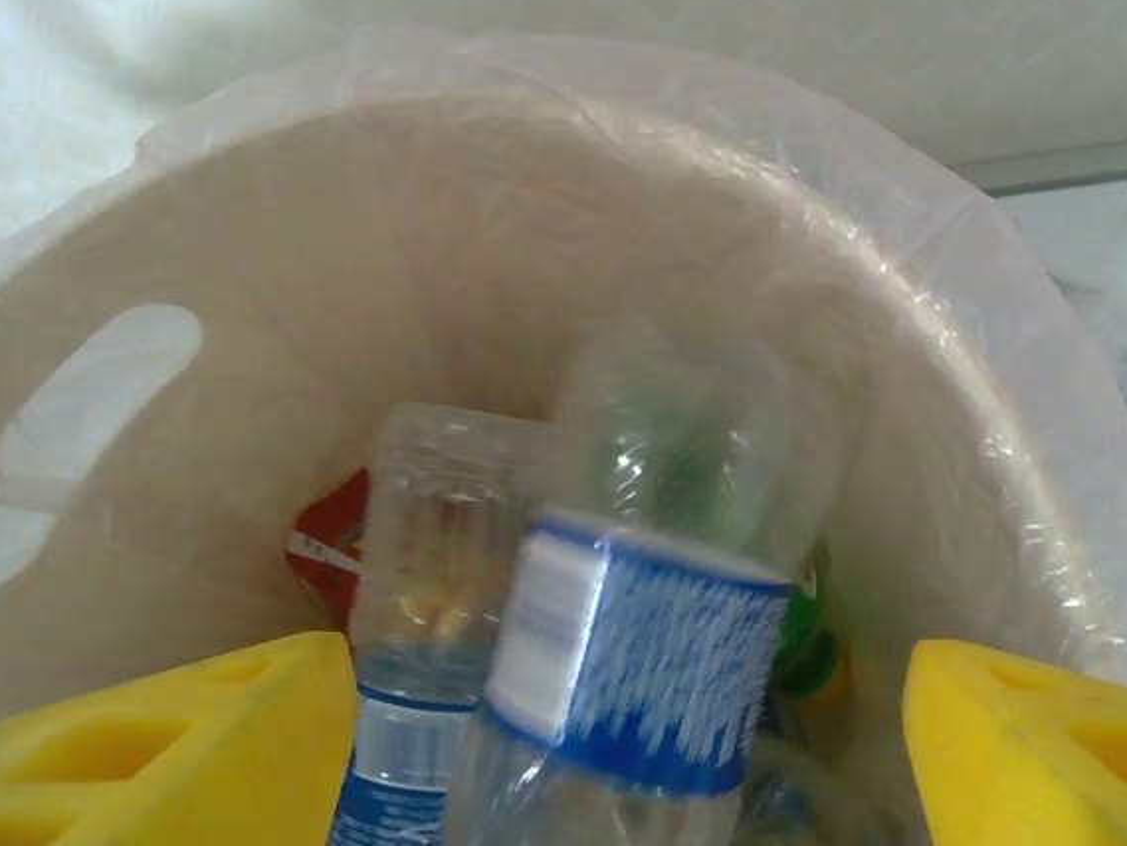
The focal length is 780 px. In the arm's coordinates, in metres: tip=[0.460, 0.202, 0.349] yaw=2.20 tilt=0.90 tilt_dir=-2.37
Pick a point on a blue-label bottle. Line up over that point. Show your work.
Blue-label bottle: pixel (636, 670)
Spot straight below the gripper: (682, 705)
Error right in the image ≈ -0.007 m
Error up in the image ≈ 0.005 m
Image right, in the arm's axes = (cos(yaw), sin(yaw)) = (cos(2.20), sin(2.20)) = (-0.589, 0.808)
Image up, in the arm's axes = (-sin(yaw), cos(yaw)) = (-0.808, -0.589)
Move = error right × image right + error up × image up = -0.007 × (-0.589, 0.808) + 0.005 × (-0.808, -0.589) = (0.000, -0.009) m
New position = tip + move = (0.460, 0.202) + (0.000, -0.009) = (0.460, 0.193) m
Length of the move = √(0.000² + (-0.009)²) = 0.009 m
Already lined up (within 0.02 m)? 0.009 < 0.02, so yes
